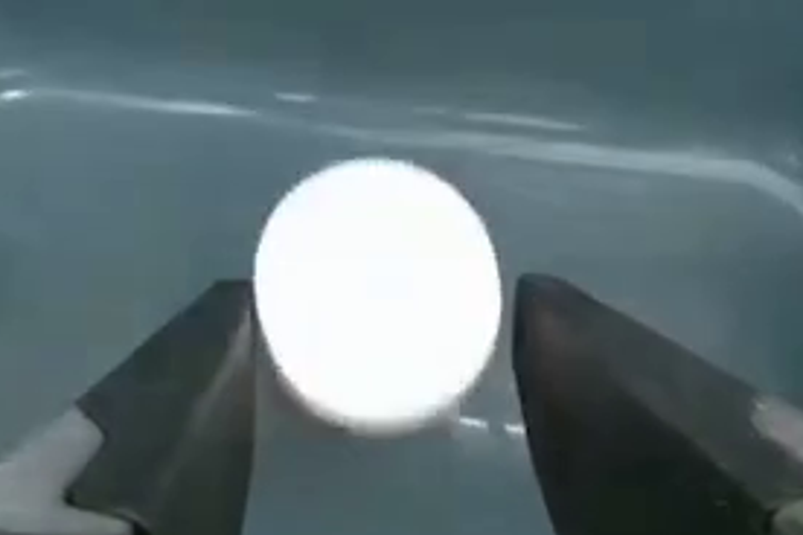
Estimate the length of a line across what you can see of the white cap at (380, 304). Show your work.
True span ≈ 3.0 cm
Edges: (357, 162), (402, 431)
Apparent span = √((402 − 357)² + (431 − 162)²) = 273 px
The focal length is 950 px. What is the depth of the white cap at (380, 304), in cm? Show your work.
Depth = focal length × true span / apparent span = 950 × 3.0 / 273 = 10.4 cm
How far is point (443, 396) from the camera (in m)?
0.100
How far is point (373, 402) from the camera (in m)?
0.100
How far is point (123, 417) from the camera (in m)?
0.072
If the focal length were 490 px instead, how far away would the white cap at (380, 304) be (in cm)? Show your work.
Depth = focal length × true span / apparent span = 490 × 3.0 / 273 = 5.4 cm
